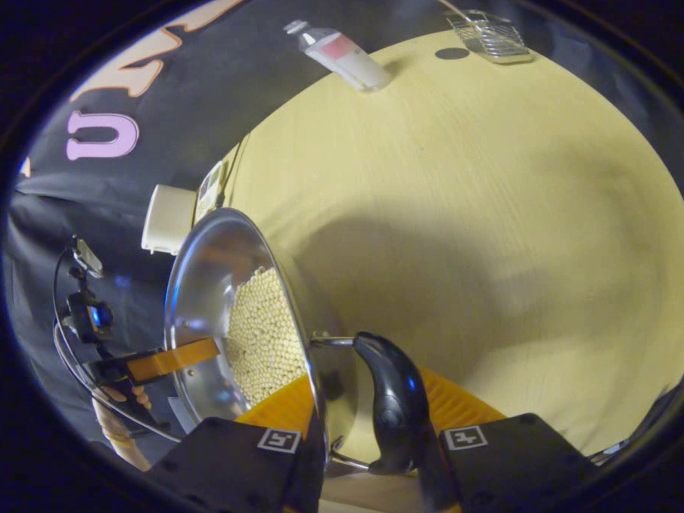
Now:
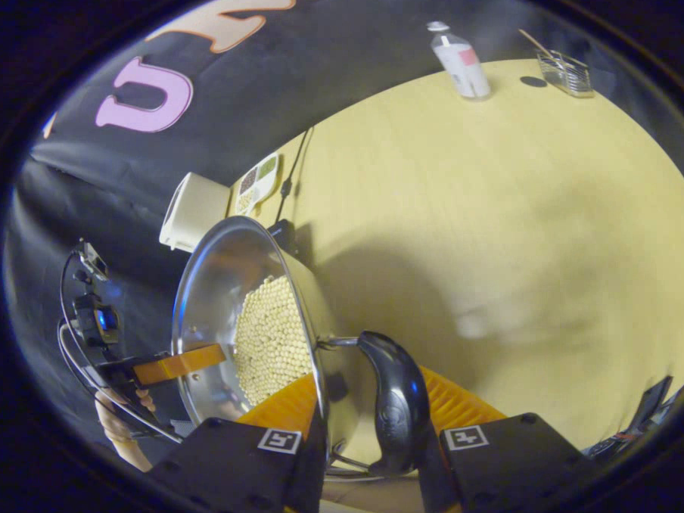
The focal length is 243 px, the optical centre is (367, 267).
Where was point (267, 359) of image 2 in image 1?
[261, 352]
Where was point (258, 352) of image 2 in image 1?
[251, 345]
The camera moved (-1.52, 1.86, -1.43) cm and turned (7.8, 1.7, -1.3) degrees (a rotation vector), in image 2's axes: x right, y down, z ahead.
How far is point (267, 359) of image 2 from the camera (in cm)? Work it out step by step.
In image 1: (261, 352)
Lens distortion: too large to triangulate
Estimated depth ≈ 21.5 cm
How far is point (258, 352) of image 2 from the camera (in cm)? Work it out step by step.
In image 1: (251, 345)
Lens distortion: too large to triangulate
Estimated depth ≈ 22.6 cm
